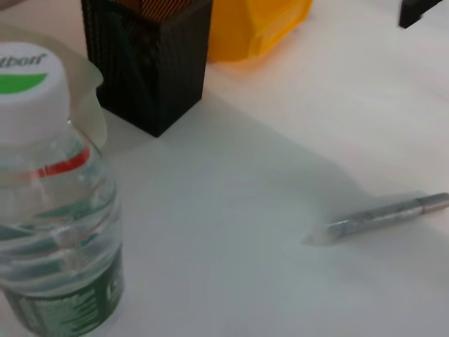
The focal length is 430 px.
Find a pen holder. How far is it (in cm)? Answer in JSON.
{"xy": [151, 57], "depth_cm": 30.1}
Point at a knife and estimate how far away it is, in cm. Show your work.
Location: (382, 218)
Edges: (373, 209), (380, 228)
Span in the image = √((380 - 373)² + (228 - 209)²) = 20 px
Physical span ≈ 1.5 cm
Depth = focal length × physical span / span in the image = 430 × 1.5 / 20 = 32.2 cm
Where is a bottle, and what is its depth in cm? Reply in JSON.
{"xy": [49, 211], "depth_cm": 15.5}
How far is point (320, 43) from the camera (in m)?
0.493
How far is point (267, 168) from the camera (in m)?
0.352
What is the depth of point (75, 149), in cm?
15.6
